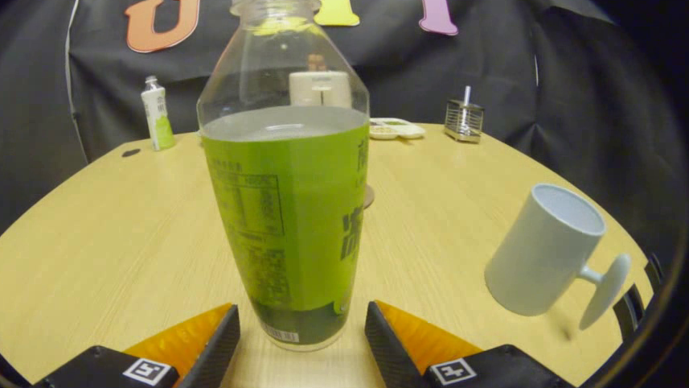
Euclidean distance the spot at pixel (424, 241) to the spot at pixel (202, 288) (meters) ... 0.208
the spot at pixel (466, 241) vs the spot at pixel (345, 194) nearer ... spot at pixel (345, 194)
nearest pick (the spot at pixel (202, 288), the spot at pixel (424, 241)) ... spot at pixel (202, 288)
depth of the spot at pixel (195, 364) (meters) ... 0.066
